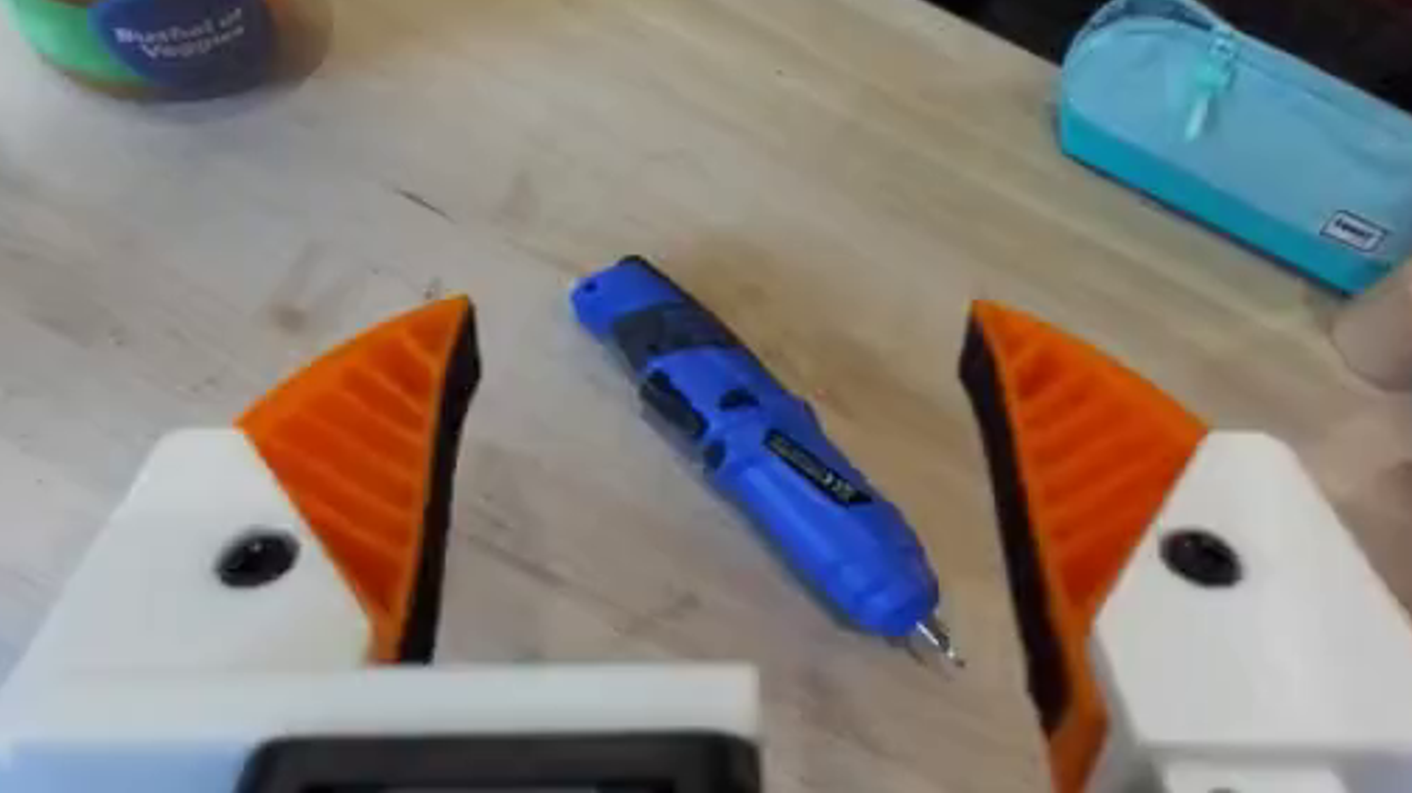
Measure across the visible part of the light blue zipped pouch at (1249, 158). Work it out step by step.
Actual span ≈ 10.2 cm
Endpoints: (1213, 227), (1301, 61)
Apparent span = √((1301 − 1213)² + (227 − 61)²) = 188 px
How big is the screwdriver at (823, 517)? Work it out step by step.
Actual span ≈ 23.4 cm
Endpoints: (602, 271), (954, 662)
Apparent span = √((954 − 602)² + (662 − 271)²) = 526 px
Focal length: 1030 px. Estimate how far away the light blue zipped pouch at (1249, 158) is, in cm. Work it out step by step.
Depth = focal length × actual span ÷ apparent span = 1030 × 10.2 ÷ 188 = 55.9 cm
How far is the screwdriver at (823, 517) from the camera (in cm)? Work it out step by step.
Depth = focal length × actual span ÷ apparent span = 1030 × 23.4 ÷ 526 = 45.8 cm
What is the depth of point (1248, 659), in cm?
10.4
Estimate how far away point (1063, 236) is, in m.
0.590
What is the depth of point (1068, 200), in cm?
60.5
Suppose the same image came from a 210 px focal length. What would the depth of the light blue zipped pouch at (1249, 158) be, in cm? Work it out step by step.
Depth = focal length × actual span ÷ apparent span = 210 × 10.2 ÷ 188 = 11.4 cm
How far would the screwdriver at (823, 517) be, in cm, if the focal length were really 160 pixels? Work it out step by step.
Depth = focal length × actual span ÷ apparent span = 160 × 23.4 ÷ 526 = 7.1 cm
